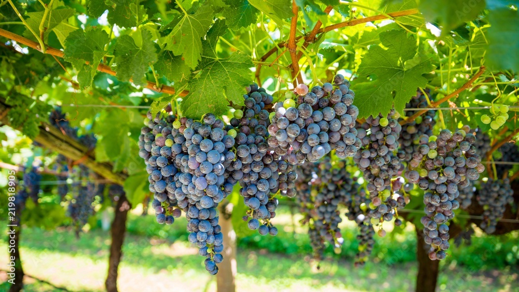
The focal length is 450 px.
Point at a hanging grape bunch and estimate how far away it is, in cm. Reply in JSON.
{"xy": [260, 162], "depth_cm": 65.0}
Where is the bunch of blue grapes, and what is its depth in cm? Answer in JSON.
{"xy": [206, 184], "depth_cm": 61.3}
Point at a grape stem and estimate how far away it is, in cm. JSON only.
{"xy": [446, 97], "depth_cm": 71.3}
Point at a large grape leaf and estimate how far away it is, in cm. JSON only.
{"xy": [390, 74], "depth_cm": 69.8}
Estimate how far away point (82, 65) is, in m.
0.68
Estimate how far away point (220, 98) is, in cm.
64.8
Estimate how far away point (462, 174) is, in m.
0.71
